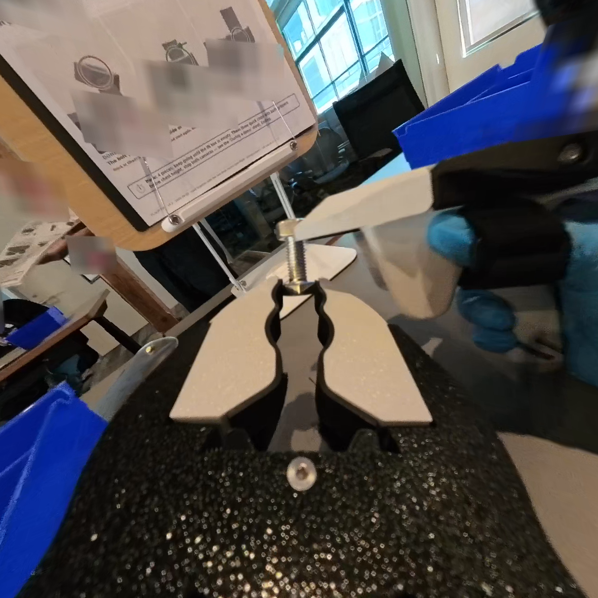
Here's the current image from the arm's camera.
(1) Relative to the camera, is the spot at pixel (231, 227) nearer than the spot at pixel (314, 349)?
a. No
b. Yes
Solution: a.
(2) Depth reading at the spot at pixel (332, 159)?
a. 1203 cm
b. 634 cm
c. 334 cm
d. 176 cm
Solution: c.
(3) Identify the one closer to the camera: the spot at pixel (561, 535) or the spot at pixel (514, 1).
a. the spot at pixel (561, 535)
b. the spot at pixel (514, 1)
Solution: a.
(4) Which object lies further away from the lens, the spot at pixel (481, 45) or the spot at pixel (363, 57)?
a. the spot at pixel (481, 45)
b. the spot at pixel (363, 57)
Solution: b.
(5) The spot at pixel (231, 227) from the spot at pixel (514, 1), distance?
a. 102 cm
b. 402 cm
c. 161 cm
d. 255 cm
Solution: b.
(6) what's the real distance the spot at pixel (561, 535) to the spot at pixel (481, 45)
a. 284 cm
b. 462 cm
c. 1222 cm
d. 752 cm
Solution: b.
